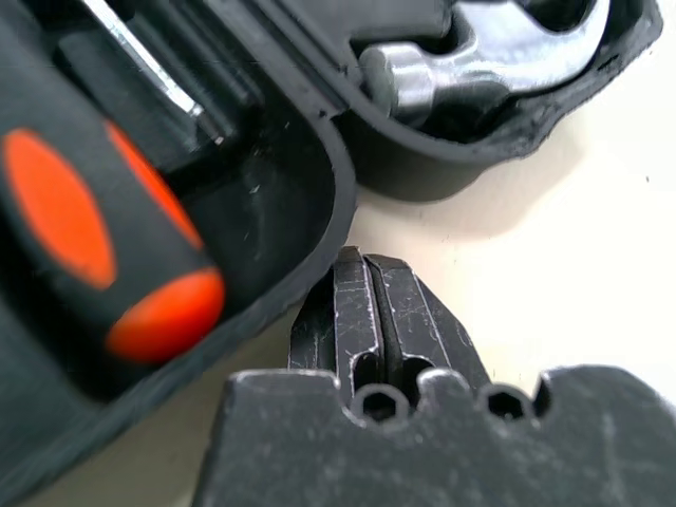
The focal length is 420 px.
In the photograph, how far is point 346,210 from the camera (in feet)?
0.26

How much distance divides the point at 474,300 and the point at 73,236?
9.1 cm

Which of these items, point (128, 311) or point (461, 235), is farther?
point (461, 235)

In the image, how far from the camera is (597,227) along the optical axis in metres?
0.13

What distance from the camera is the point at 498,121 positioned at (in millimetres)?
115

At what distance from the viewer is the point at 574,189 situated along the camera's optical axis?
137 millimetres

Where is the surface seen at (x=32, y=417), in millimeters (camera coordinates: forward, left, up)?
(62, 46, -25)

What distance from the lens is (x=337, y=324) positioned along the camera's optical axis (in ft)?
0.22

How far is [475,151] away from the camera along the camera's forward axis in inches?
3.88

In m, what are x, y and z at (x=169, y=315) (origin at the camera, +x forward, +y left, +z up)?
(0.065, 0.026, -0.010)

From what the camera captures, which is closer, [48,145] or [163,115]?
[48,145]

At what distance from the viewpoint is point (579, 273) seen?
0.399ft

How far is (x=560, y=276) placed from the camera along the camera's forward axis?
0.393 ft

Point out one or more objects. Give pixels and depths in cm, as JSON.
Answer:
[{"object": "hammer", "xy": [475, 62], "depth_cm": 11.1}]

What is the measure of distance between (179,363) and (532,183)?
118 mm

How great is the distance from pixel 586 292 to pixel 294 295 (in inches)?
3.69

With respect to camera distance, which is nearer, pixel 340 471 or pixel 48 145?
pixel 340 471

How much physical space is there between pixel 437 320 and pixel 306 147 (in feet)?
0.15
